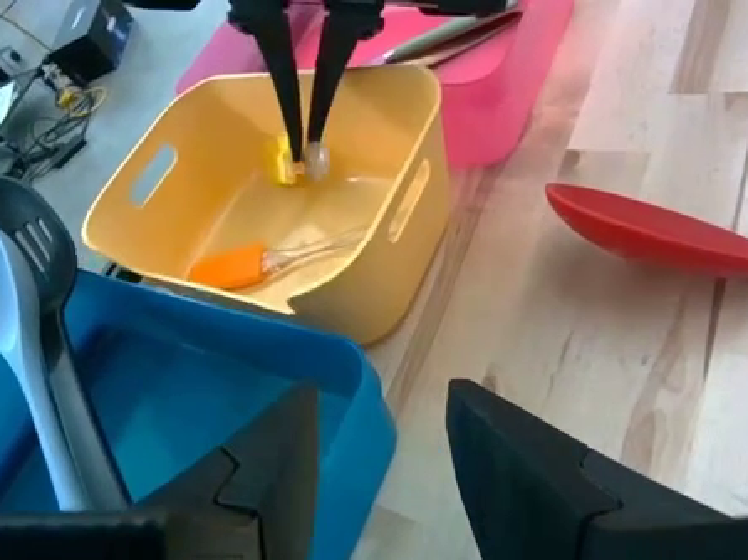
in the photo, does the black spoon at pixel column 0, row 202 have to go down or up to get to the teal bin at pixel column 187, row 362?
Down.
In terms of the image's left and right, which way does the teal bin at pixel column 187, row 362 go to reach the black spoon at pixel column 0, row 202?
Left.
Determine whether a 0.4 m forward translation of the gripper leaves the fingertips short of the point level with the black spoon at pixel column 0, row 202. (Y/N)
N.
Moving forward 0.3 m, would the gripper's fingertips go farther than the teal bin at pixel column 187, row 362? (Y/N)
Y.
